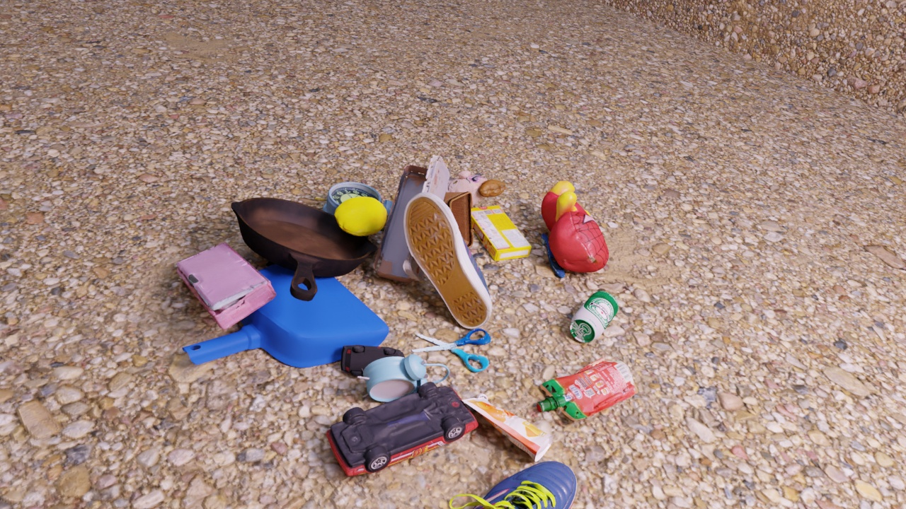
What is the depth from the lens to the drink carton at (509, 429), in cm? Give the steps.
Opposite edges: (478, 395), (546, 451)
Physical size parallel to the image plane ≈ 11.9 cm
Size in the image = √((546 − 478)² + (451 − 395)²) = 88 px
Focal length ≈ 650 px
Depth = focal length × physical size ÷ size in the image = 650 × 11.9 ÷ 88 = 87.9 cm
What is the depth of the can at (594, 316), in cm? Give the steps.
Opposite edges: (611, 295), (574, 339)
Physical size parallel to the image plane ≈ 9.5 cm
Size in the image = √((611 − 574)² + (339 − 295)²) = 57 px
Depth = focal length × physical size ÷ size in the image = 650 × 9.5 ÷ 57 = 108.3 cm
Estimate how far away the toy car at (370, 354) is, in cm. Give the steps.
Opposite edges: (342, 352), (403, 355)
Physical size parallel to the image plane ≈ 9.0 cm
Size in the image = √((403 − 342)² + (355 − 352)²) = 61 px
Depth = focal length × physical size ÷ size in the image = 650 × 9.0 ÷ 61 = 95.9 cm
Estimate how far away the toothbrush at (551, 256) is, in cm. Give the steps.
Opposite edges: (541, 234), (562, 278)
Physical size parallel to the image plane ≈ 9.2 cm
Size in the image = √((562 − 541)² + (278 − 234)²) = 49 px
Depth = focal length × physical size ÷ size in the image = 650 × 9.2 ÷ 49 = 122.0 cm
